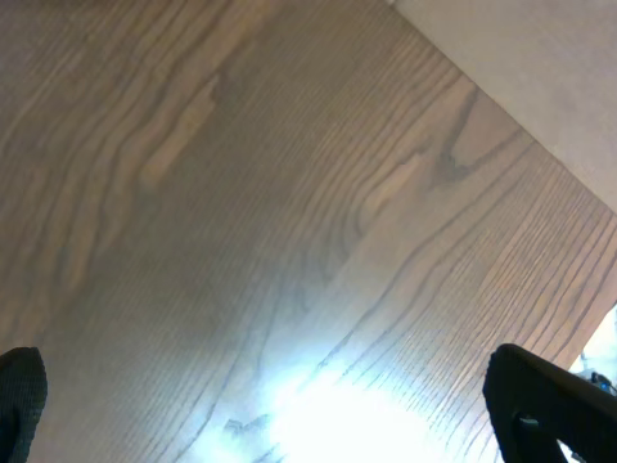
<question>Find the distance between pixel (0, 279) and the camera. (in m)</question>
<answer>Around 0.325 metres.</answer>
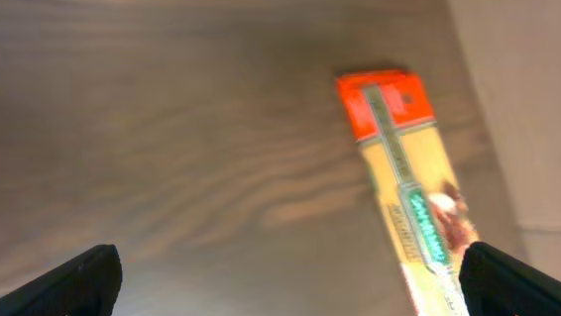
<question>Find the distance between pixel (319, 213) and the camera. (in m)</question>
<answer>Around 0.308 metres.</answer>
